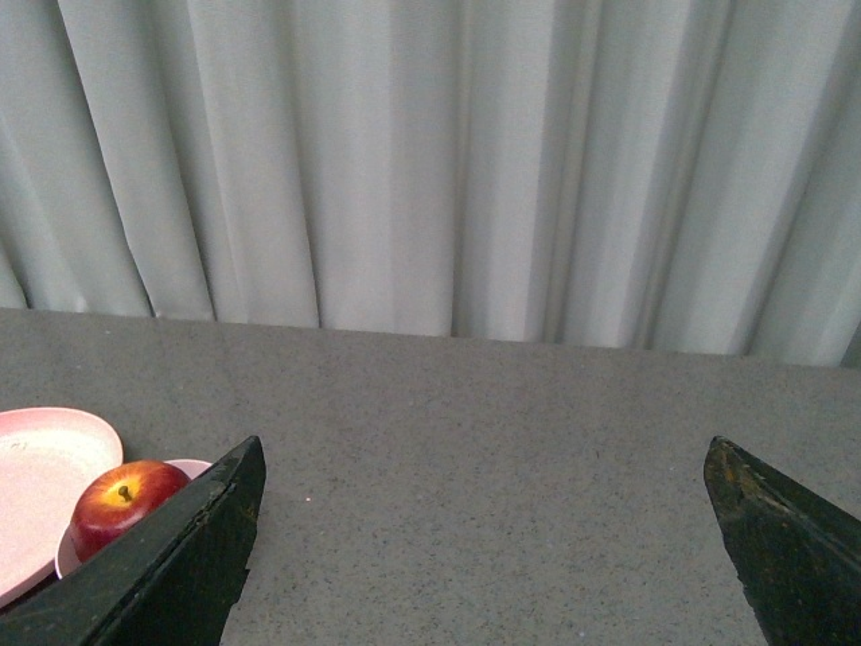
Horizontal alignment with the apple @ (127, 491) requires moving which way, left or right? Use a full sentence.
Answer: Relative to my fingers, the apple @ (127, 491) is on my left.
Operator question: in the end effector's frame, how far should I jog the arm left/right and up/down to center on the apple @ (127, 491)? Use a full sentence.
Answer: To line the gripper up with the apple @ (127, 491) in its own frame, it should move 21.1 cm to the left and 20.1 cm down.
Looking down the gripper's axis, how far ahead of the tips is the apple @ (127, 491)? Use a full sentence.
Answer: Along the tool axis, the apple @ (127, 491) sits beyond the tool tip by 17.6 cm.
